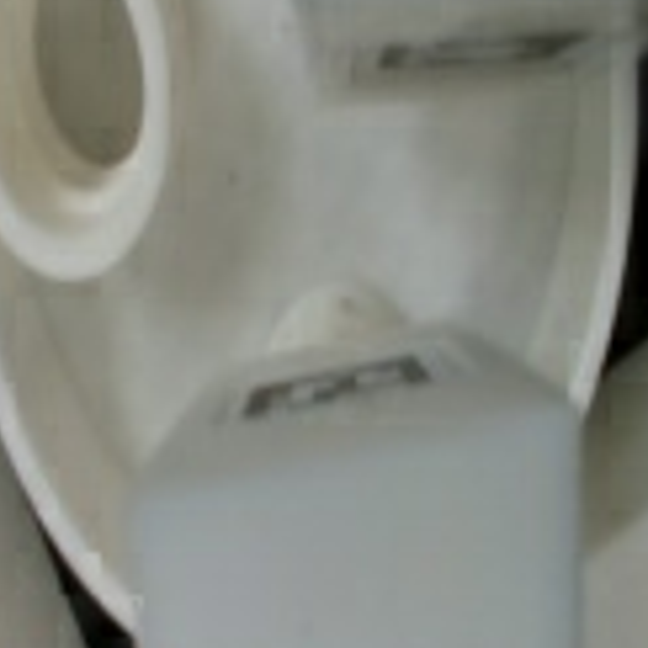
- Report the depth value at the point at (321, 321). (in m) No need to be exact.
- 0.15 m.
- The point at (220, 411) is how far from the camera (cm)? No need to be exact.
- 9 cm.
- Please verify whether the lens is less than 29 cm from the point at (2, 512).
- Yes.
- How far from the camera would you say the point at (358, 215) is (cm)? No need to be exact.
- 15 cm.
